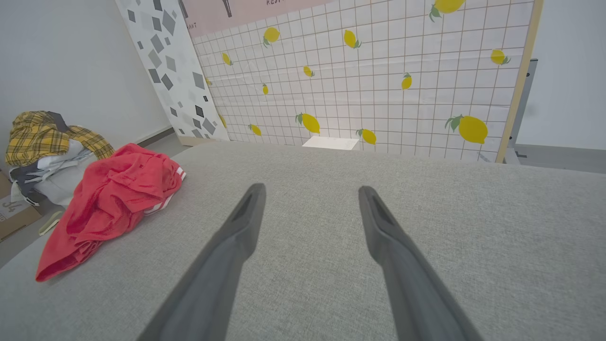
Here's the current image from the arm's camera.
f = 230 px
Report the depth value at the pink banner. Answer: roughly 977 millimetres
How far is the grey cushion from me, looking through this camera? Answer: roughly 224 millimetres
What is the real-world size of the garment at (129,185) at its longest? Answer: roughly 197 millimetres
